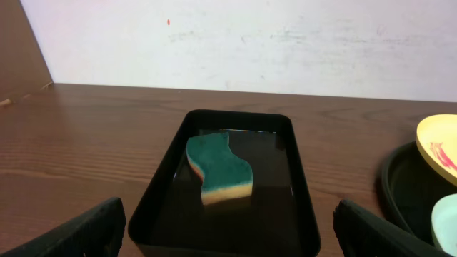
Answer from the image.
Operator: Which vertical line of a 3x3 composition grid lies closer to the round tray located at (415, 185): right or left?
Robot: right
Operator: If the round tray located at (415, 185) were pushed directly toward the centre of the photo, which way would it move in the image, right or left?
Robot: left
